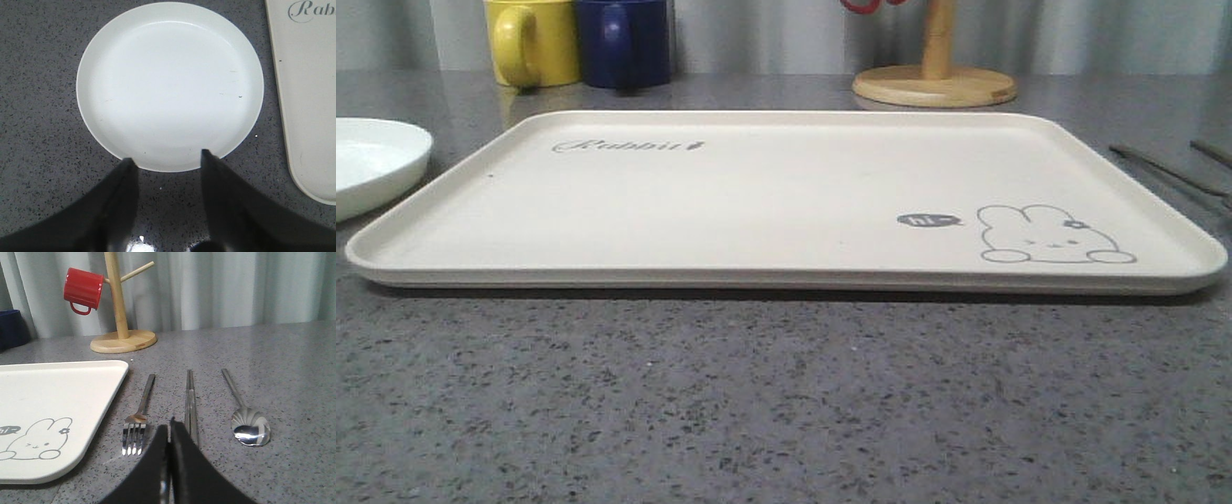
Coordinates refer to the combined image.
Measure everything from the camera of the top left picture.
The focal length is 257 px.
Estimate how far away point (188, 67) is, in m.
0.282
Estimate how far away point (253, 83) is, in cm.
26.4
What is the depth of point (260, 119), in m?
0.263
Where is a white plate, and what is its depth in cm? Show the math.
Pixel: (169, 84)
Endpoints: (76, 87), (263, 87)
Span in the image = 263 - 76 = 187 px
Actual span ~ 18.5 cm
Depth = focal length * actual span / span in the image = 257 * 18.5 / 187 = 25.4 cm
